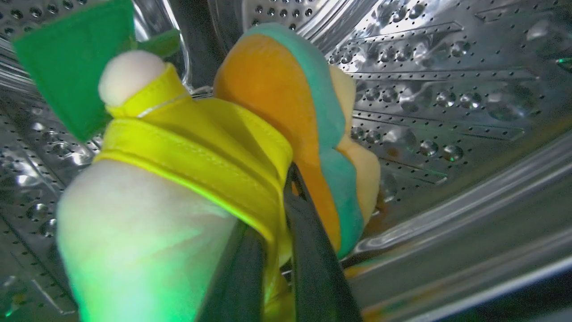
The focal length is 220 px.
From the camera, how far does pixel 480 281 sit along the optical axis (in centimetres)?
6.4

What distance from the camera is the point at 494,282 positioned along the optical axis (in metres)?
0.062

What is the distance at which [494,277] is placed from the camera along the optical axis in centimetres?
6.2

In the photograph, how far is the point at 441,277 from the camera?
0.236 ft

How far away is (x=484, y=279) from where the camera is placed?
0.208 feet

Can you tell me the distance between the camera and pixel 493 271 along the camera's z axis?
0.063 meters

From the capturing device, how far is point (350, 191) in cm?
11.4

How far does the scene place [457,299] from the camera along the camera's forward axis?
64 mm
